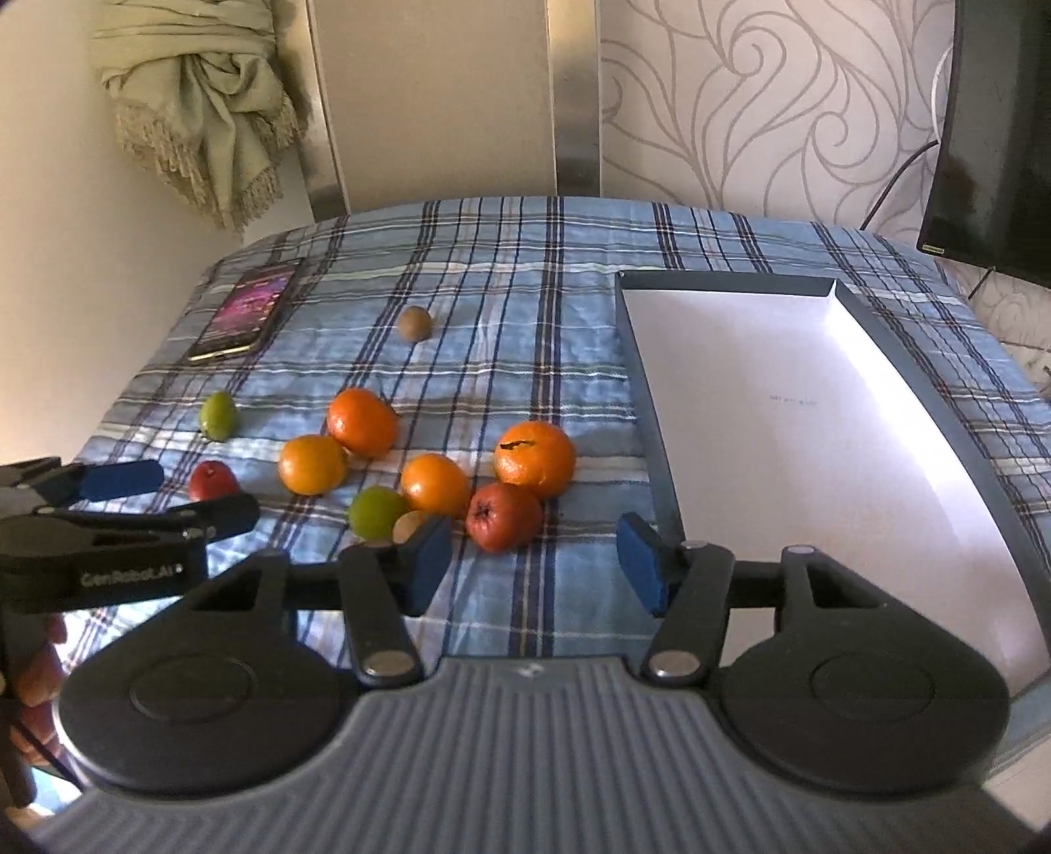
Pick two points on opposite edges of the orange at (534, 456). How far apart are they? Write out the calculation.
Actual size ≈ 3.7 cm
Endpoints: (499, 441), (574, 474)
Size in the image = sqrt((574 - 499)^2 + (474 - 441)^2) = 82 px
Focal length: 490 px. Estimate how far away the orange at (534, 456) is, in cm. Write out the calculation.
Depth = focal length * actual size / size in the image = 490 * 3.7 / 82 = 22.1 cm
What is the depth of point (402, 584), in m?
0.084
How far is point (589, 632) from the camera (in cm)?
17.2
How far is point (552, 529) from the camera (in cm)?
21.4
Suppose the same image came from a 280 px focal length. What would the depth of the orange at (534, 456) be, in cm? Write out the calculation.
Depth = focal length * actual size / size in the image = 280 * 3.7 / 82 = 12.6 cm
